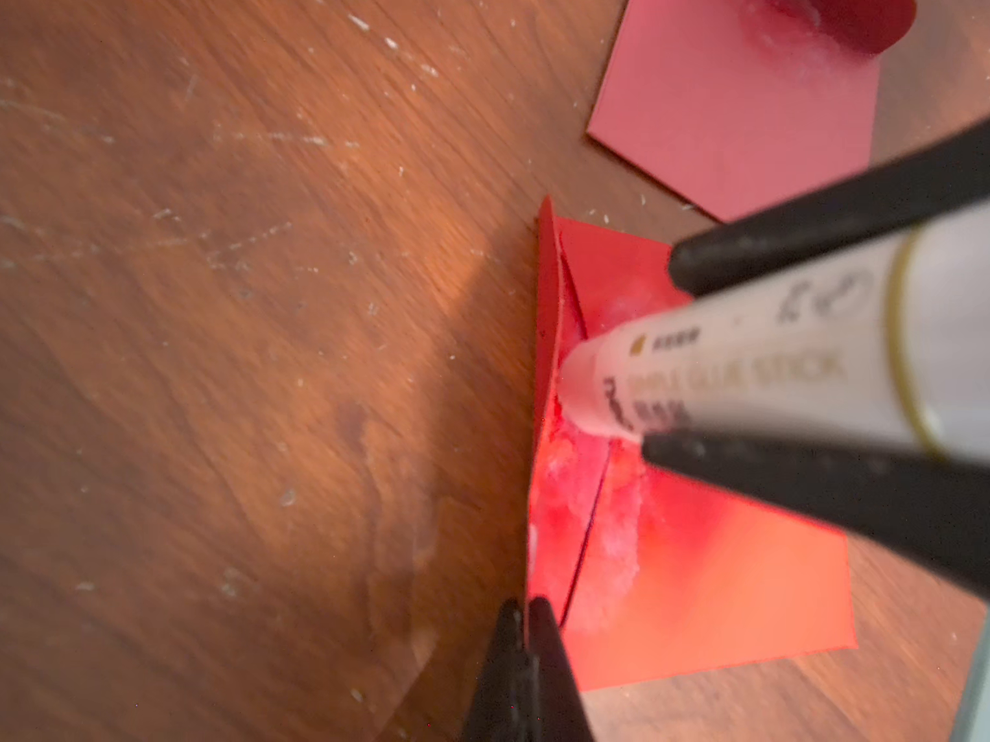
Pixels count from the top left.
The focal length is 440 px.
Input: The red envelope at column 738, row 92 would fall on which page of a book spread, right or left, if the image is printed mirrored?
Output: left
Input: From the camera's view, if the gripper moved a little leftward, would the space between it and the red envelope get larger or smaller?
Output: larger
